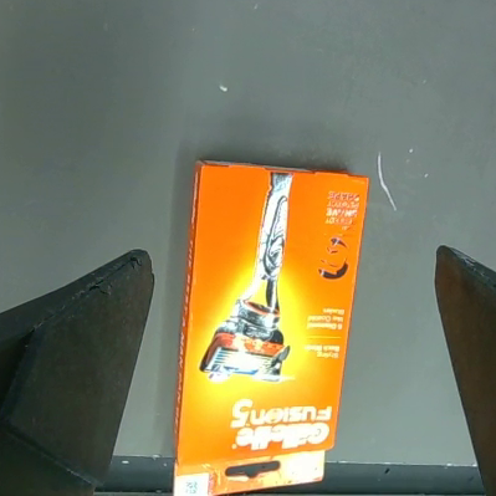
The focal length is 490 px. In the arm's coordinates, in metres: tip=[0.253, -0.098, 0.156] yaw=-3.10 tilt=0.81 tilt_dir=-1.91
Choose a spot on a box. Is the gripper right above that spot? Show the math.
Box: at (275, 231)
Going straight down, the gripper lands at: (213, 208)
Gap right in the picture ≈ 0.035 m
Gap up in the picture ≈ -0.015 m
Picture right, in the arm's axes = (cos(yaw), sin(yaw)) = (cos(-3.10), sin(-3.10)) = (-0.999, -0.042)
Picture up, in the arm's axes = (-sin(yaw), cos(yaw)) = (0.042, -0.999)
Move = gap right × picture right + gap up × picture up = 0.035 × (-0.999, -0.042) + (-0.015) × (0.042, -0.999) = (-0.036, 0.014) m
Goal = tip + move = (0.253, -0.098) + (-0.036, 0.014) = (0.217, -0.084) m
Distance to move = √((-0.036)² + 0.014²) = 0.039 m
Lined up (within 0.02 m)? 0.039 ≥ 0.02, so no
